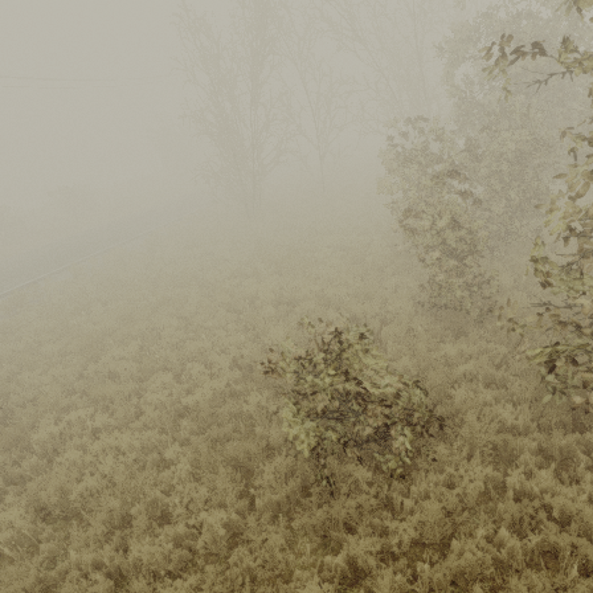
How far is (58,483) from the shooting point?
6435mm

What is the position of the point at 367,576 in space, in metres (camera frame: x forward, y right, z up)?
(4.77, 0.82, -3.23)

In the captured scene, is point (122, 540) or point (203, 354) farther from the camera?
point (203, 354)

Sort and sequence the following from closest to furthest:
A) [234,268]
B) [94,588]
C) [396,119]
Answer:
[94,588] < [396,119] < [234,268]

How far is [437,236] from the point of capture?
803cm

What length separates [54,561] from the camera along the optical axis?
5.84m

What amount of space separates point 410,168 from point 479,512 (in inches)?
351

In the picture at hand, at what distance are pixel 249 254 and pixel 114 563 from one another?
1352cm

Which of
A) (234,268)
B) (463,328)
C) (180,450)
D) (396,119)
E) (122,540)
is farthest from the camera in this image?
(234,268)

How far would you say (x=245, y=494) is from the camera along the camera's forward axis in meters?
6.25

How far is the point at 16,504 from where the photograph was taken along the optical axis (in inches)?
242

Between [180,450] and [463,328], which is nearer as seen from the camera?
[180,450]

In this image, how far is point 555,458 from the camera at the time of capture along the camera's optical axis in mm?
5711

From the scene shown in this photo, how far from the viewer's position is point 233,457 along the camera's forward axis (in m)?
6.63

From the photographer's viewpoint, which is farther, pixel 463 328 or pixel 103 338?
pixel 103 338

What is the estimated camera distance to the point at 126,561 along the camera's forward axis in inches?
206

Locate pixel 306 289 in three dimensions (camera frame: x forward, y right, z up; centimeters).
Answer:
(1171, 30, 20)

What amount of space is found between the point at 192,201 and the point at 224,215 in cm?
955

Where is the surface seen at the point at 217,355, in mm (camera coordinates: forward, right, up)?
(9655, -1767, -1338)

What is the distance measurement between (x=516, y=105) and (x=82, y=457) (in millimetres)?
12284

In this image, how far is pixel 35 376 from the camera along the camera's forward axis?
33.7 feet
